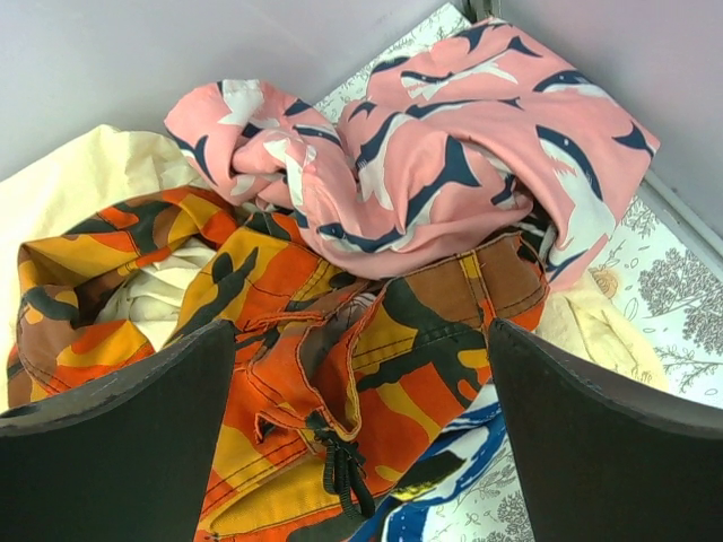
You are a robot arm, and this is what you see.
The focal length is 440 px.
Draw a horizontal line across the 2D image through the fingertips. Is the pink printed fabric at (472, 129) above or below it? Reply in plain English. The pink printed fabric at (472, 129) appears above the fingertips in the 2D image.
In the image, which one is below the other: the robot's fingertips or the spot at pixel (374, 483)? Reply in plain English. The spot at pixel (374, 483) appears below the robot's fingertips in the image.
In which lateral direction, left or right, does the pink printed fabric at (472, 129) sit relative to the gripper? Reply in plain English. Should be right.
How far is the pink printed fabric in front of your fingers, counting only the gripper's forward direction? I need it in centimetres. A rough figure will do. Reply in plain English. The pink printed fabric: 19 centimeters.
